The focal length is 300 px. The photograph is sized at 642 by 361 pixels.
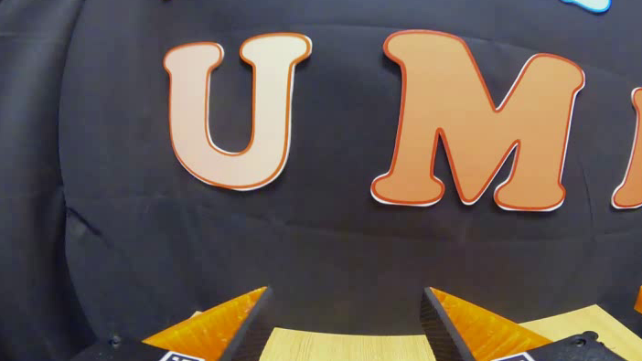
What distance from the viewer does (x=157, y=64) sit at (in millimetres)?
543

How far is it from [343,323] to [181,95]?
0.666 metres

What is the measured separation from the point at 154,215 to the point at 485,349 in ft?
2.349

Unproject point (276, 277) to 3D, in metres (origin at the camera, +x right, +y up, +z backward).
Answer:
(-0.101, -0.241, -0.608)

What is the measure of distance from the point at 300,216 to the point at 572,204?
0.569m

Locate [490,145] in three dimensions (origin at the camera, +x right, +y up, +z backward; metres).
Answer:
(0.291, 0.066, -0.441)

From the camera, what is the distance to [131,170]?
0.601 m

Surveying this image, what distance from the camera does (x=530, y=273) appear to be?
49.4 centimetres

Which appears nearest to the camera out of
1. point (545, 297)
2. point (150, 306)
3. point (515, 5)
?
point (515, 5)

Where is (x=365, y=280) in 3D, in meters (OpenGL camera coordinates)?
(0.088, -0.235, -0.569)

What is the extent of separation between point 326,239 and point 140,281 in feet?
1.764

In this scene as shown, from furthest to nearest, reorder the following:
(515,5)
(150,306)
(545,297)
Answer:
(150,306)
(545,297)
(515,5)

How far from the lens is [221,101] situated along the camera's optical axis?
52.5cm

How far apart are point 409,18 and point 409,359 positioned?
30.49 inches

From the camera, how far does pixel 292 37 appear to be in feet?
1.525

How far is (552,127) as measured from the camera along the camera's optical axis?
1.337 feet

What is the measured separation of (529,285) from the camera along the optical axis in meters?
0.500

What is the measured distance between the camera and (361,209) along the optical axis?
0.525 metres

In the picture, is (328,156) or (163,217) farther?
(163,217)

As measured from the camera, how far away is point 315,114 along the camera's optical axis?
498mm

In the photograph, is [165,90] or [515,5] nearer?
[515,5]

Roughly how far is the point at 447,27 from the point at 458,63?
0.263 ft

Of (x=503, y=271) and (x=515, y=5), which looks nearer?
(x=515, y=5)
